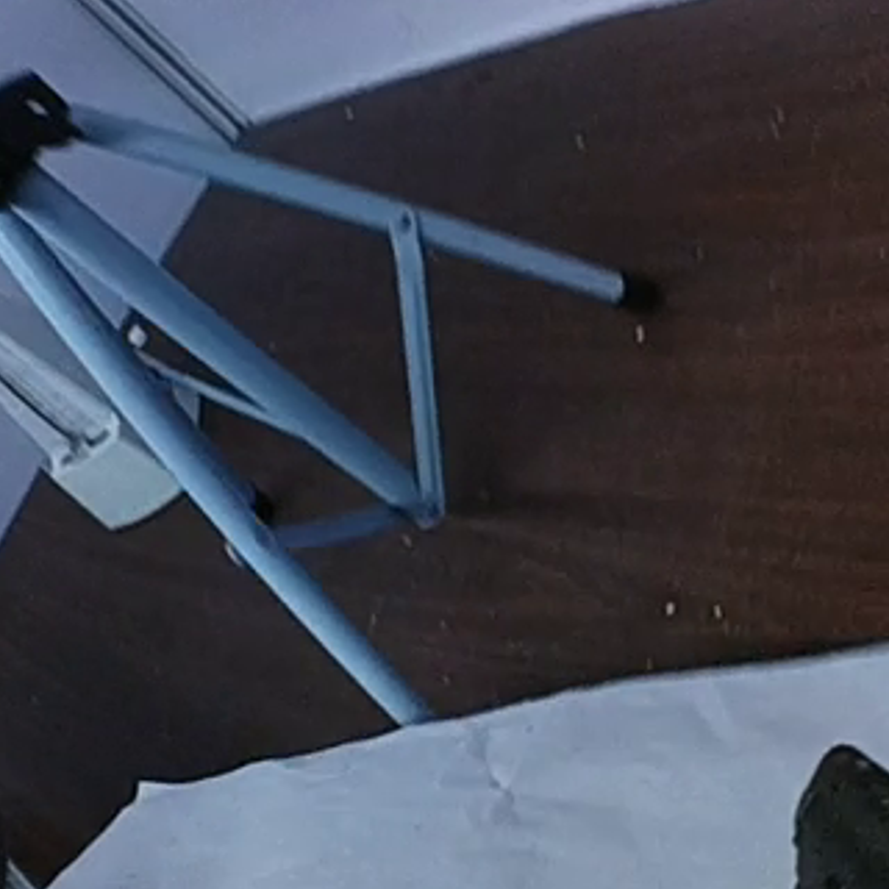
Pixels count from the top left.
Should the TCP slide left or right to align with the tripod leg at [134, 393]?
left
How far should I advance the hand so its fingertips are level with the tripod leg at [134, 393]? [inches] Digits only.
8.2
